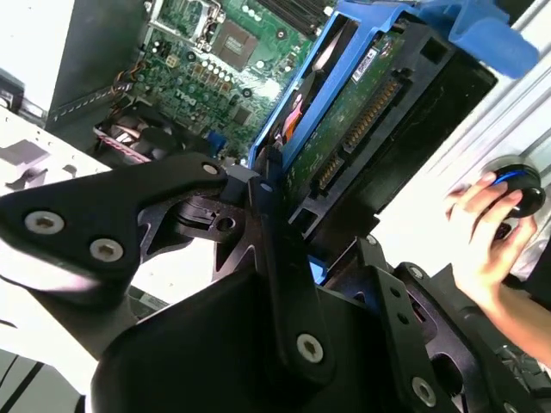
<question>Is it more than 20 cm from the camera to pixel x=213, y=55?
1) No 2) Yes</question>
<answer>2) Yes</answer>
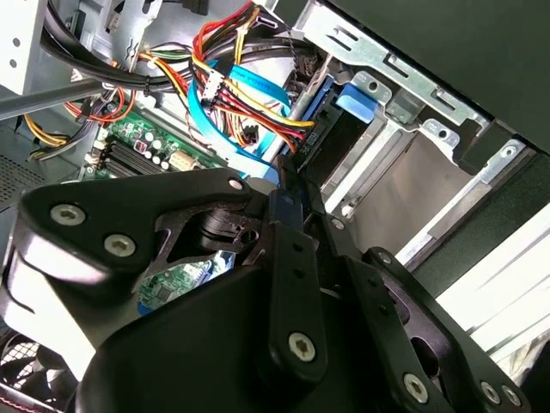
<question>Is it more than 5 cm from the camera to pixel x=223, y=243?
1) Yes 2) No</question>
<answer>1) Yes</answer>
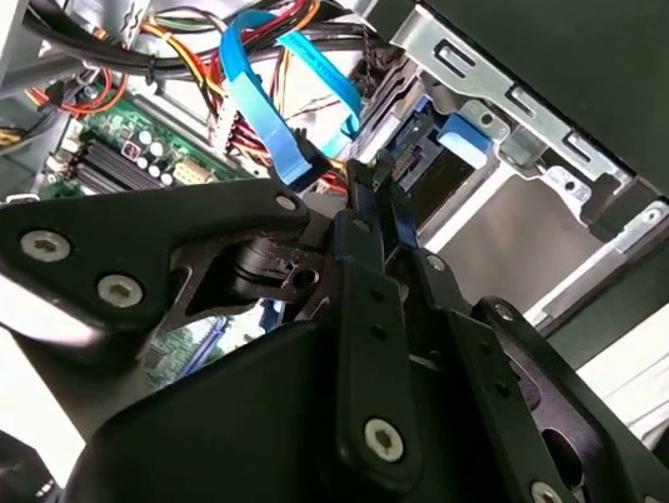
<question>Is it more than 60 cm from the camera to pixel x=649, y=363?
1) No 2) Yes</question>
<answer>1) No</answer>
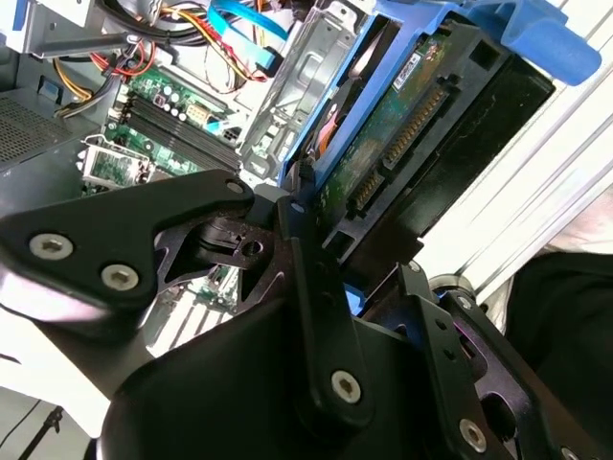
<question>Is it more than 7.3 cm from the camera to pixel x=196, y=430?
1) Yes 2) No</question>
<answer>2) No</answer>
